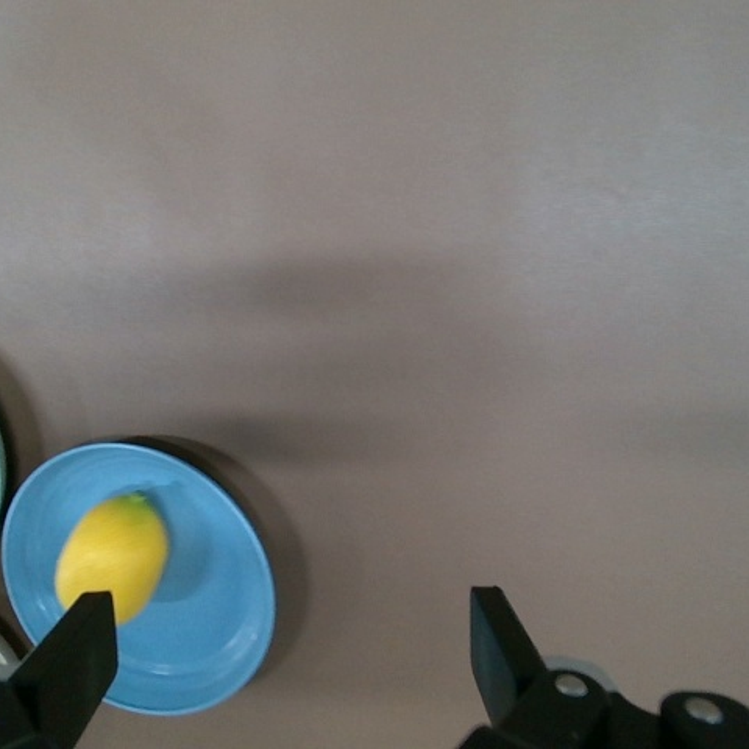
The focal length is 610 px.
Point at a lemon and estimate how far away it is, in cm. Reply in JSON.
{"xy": [113, 556], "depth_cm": 36.2}
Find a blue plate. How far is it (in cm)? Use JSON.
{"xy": [208, 634], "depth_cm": 41.4}
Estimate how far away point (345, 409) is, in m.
0.37
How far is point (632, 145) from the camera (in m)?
0.31
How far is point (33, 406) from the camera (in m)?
0.42
